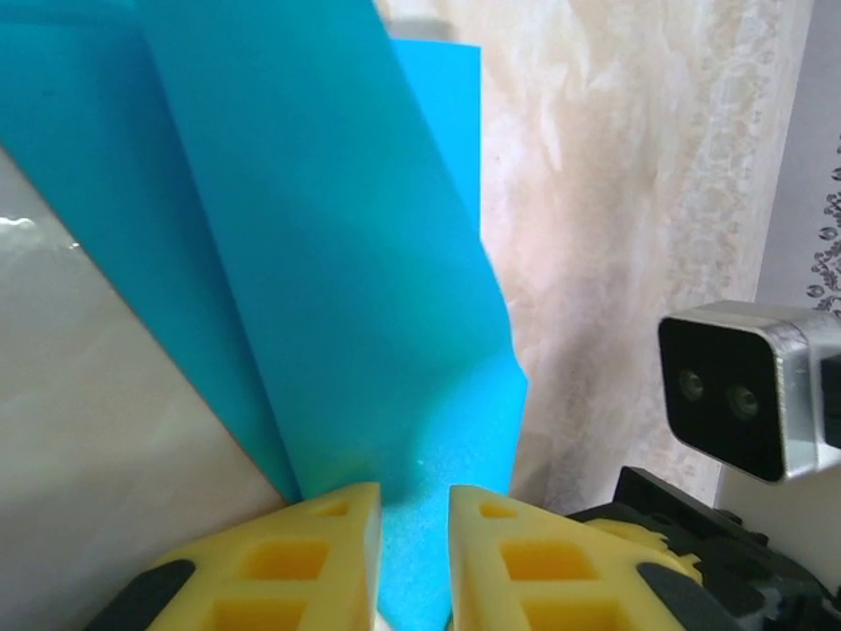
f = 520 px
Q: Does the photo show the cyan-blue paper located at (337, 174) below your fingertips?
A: no
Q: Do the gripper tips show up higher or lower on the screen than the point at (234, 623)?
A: higher
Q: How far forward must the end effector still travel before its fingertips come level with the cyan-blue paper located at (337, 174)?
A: 6 mm
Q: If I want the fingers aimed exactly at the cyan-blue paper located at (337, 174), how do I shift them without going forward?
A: left by 12 mm, up by 58 mm
